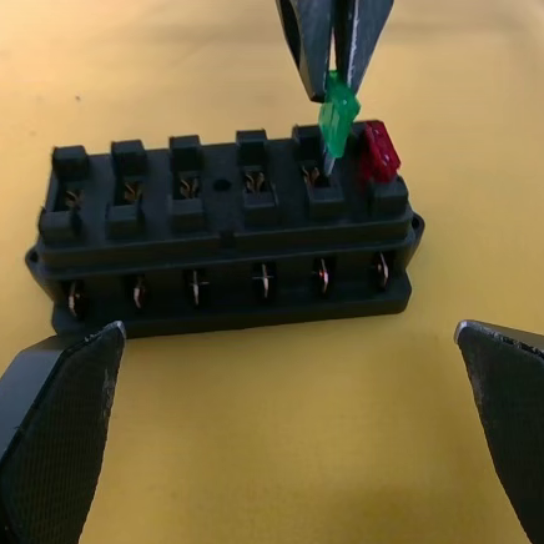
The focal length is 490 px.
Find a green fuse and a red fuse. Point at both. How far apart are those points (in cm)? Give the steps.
Green fuse: pixel (340, 109), depth: about 10.6 cm
Red fuse: pixel (378, 162), depth: about 11.2 cm
Offset in the image plane: about 1.4 cm
Depth offset = 11.2 - 10.6 = 0.6 cm
Total distance = sqrt(offset in the image plane^2 + depth offset^2) = sqrt(1.4^2 + 0.6^2) = 1.5 cm
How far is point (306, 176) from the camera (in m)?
0.119
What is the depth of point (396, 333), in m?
0.123
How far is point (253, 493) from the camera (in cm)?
10.2
